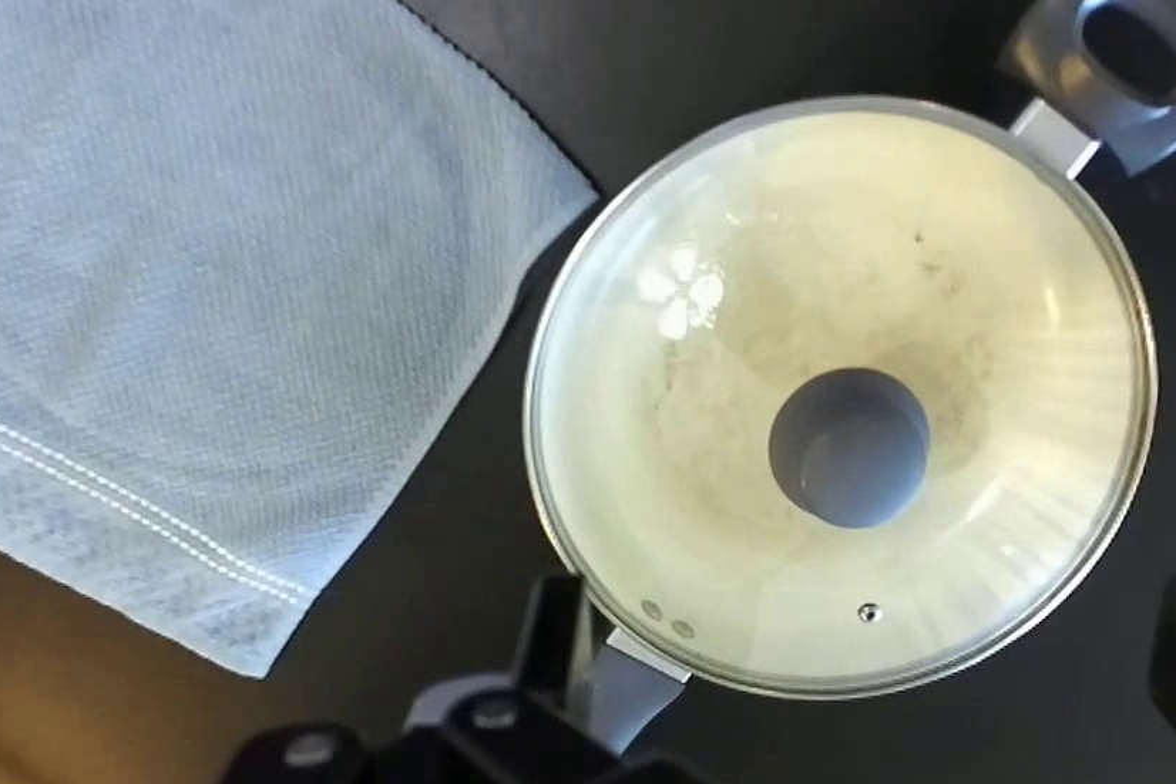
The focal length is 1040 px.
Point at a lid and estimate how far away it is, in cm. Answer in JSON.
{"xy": [842, 386], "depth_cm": 41.0}
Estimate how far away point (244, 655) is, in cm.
56.2
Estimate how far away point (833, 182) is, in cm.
47.7
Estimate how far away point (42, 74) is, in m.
0.451
